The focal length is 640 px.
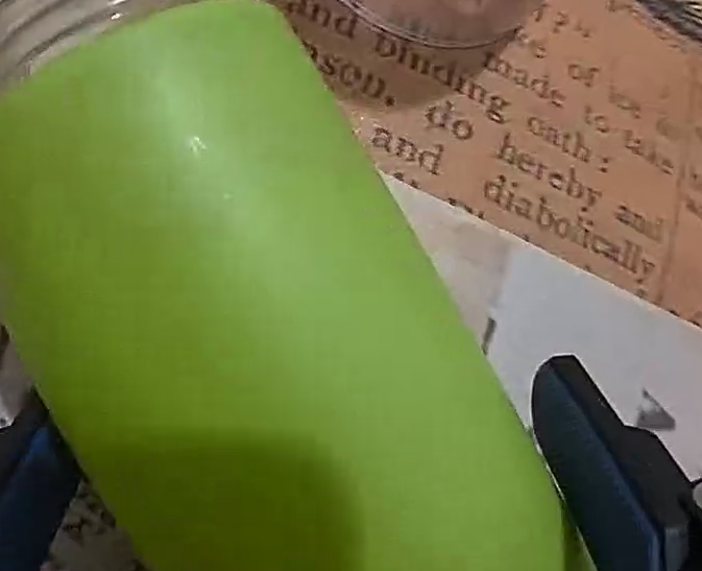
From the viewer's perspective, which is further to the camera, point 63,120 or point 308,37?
point 308,37

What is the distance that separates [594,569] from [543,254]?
3.27 inches

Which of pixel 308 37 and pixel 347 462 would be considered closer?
pixel 347 462

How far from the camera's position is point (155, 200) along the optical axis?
0.073 metres

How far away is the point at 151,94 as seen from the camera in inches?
2.81

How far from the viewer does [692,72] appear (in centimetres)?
17.8

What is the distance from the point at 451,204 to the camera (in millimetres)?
147

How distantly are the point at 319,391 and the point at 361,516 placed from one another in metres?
0.017

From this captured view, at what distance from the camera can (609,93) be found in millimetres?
166

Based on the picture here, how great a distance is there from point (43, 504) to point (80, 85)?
62mm

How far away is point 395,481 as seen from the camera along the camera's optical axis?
0.078 metres

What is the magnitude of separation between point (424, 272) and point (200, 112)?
0.123 feet

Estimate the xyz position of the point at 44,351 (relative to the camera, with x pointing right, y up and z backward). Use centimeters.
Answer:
(-4.1, -1.0, -8.0)

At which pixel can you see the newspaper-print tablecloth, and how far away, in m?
[577, 171], 0.159 m

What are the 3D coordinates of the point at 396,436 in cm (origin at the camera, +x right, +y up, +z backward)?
(0.6, -1.9, -7.8)

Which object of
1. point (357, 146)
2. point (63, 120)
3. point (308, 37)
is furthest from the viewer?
point (308, 37)

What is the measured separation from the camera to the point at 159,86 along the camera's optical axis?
0.235 ft

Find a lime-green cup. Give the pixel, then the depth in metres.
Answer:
(253, 359), 0.075 metres

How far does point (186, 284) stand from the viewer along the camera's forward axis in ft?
0.242
